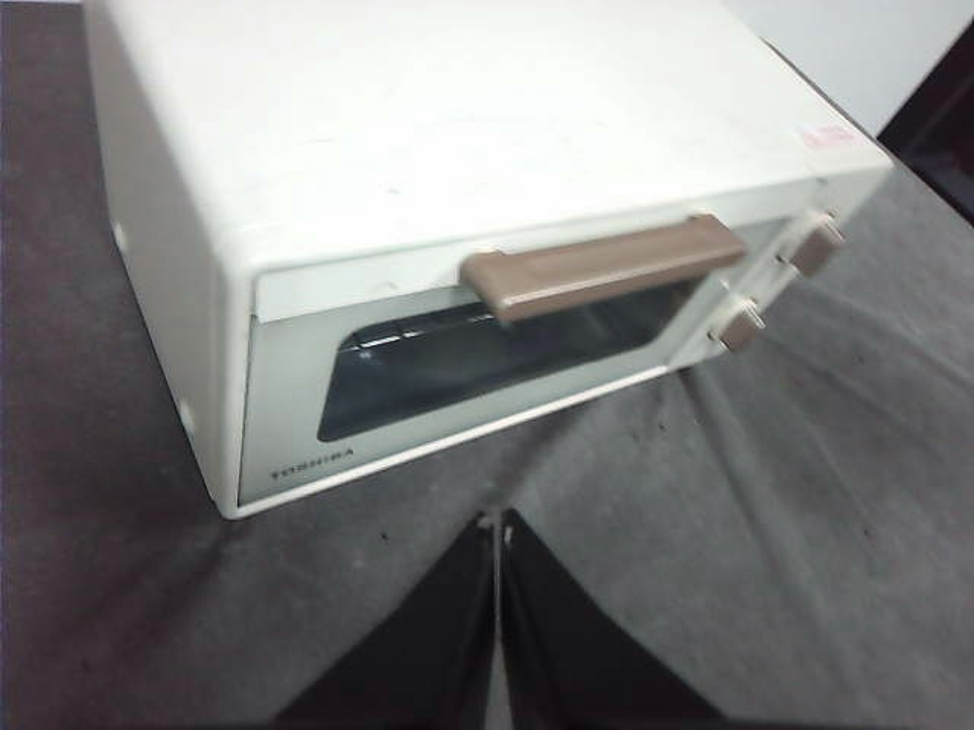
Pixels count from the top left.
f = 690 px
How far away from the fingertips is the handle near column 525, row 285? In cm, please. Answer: 12.6
